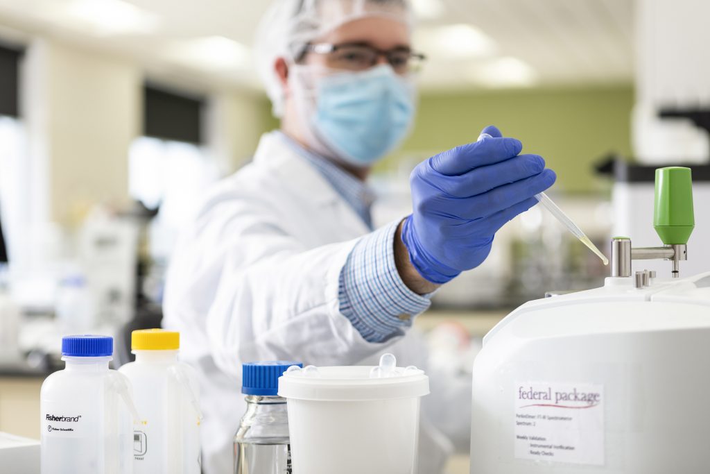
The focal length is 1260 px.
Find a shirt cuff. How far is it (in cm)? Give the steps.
Location: (378, 289)
Endpoints: (367, 234), (386, 339)
Size in the image = sqrt((386 - 367)**2 + (339 - 234)**2) = 107 px
True size ~ 9.9 cm
Distance = focal length * true size / size in the image = 1260 * 9.9 / 107 = 116.6 cm
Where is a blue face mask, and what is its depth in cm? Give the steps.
Location: (363, 113)
Endpoints: (318, 136), (412, 89)
Size in the image = sqrt((412 - 318)**2 + (136 - 89)**2) = 105 px
True size ~ 14.9 cm
Distance = focal length * true size / size in the image = 1260 * 14.9 / 105 = 178.8 cm
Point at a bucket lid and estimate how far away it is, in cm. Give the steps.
Location: (353, 382)
Endpoints: (278, 385), (427, 379)
Size in the image = sqrt((427 - 278)**2 + (385 - 379)**2) = 149 px
True size ~ 11.7 cm
Distance = focal length * true size / size in the image = 1260 * 11.7 / 149 = 98.9 cm
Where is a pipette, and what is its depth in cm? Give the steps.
Location: (563, 218)
Endpoints: (480, 134), (609, 263)
Size in the image = sqrt((609 - 480)**2 + (263 - 134)**2) = 182 px
True size ~ 15.6 cm
Distance = focal length * true size / size in the image = 1260 * 15.6 / 182 = 108.0 cm
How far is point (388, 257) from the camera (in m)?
1.15
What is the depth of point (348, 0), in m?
1.73
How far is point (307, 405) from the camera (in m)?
0.98
